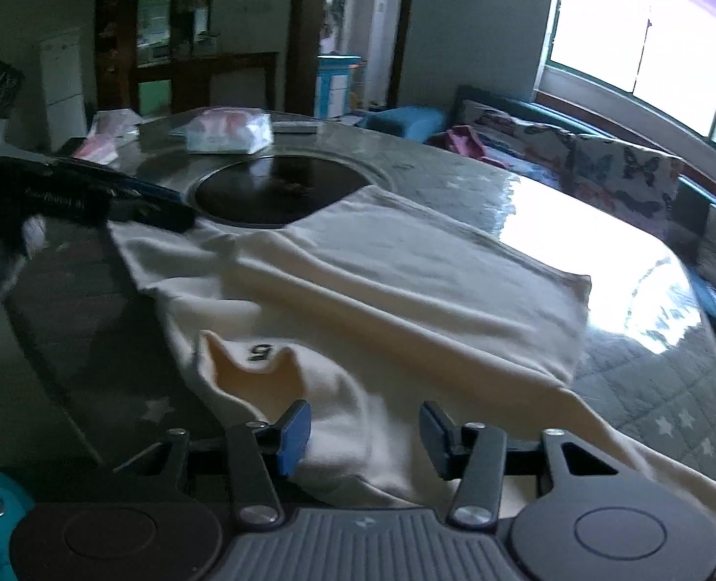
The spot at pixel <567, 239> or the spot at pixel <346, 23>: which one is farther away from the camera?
the spot at pixel <346, 23>
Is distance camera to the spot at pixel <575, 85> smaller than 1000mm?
no
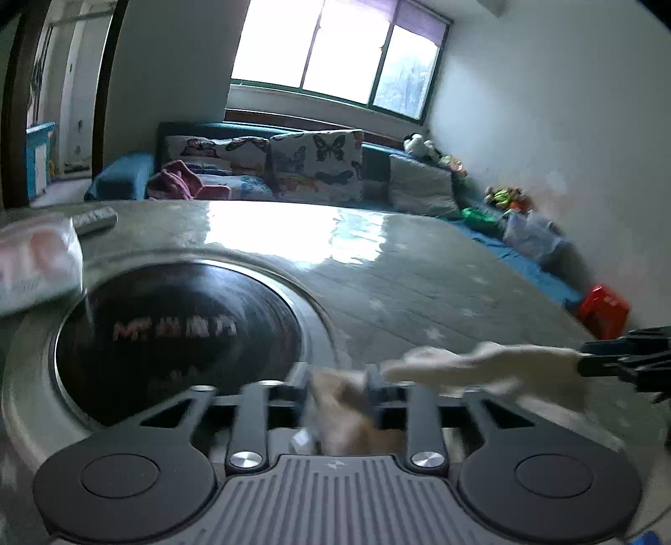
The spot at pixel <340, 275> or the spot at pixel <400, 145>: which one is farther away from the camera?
the spot at pixel <400, 145>
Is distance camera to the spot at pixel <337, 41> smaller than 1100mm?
no
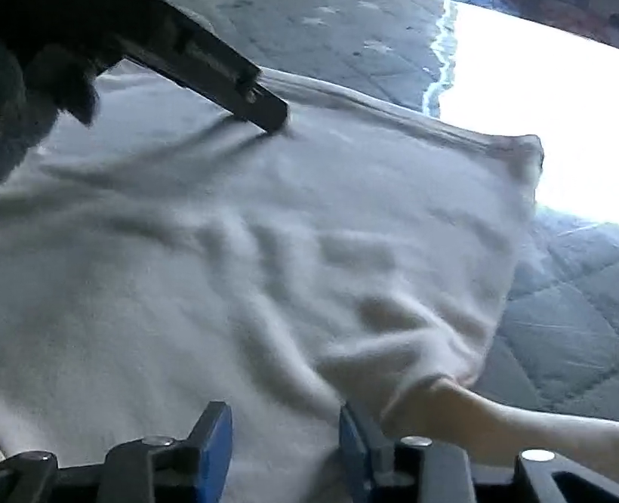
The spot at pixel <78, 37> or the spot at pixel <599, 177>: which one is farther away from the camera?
the spot at pixel <599, 177>
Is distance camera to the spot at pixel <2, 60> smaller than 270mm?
yes
